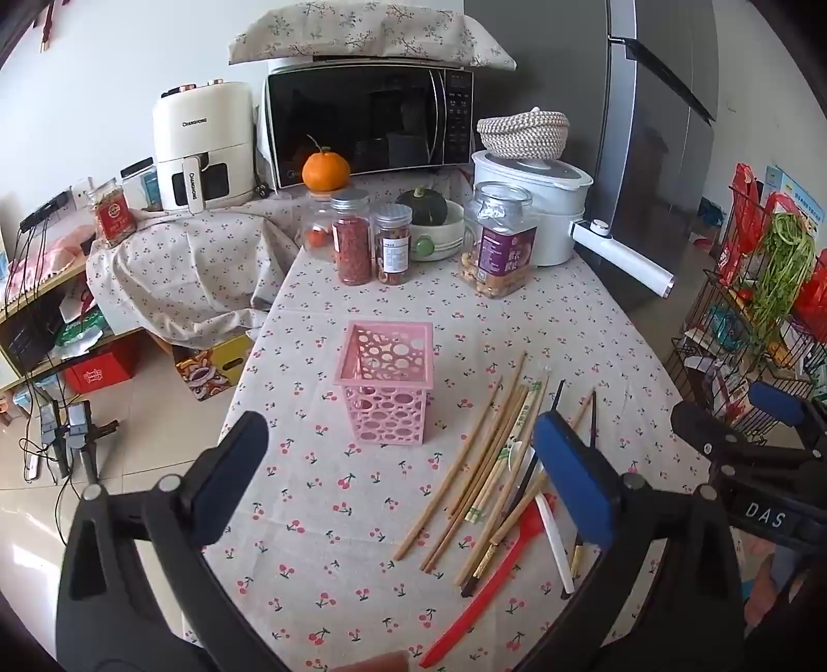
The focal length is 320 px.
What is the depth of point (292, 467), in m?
0.278
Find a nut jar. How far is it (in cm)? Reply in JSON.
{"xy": [501, 220], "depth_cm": 41.1}
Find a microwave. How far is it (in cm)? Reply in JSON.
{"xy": [383, 112], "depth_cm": 54.8}
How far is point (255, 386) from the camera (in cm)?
35.4
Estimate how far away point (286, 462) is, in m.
0.281
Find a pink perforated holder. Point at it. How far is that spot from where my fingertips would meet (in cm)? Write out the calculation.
Where the fingertips would meet: pixel (399, 407), depth ~ 13.1 cm
Pink perforated holder: pixel (386, 360), depth ~ 31.7 cm
Ahead = object depth - fingertip depth = 31.7 - 13.1 = 18.6 cm
Right of the fingertips ~ -1.3 cm
Down from the fingertips ~ 0.1 cm
Total distance = sqrt(ahead**2 + right**2 + down**2) = sqrt(18.6**2 + (-1.3)**2 + 0.1**2) = 18.6 cm
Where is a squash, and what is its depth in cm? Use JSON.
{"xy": [429, 206], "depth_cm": 52.8}
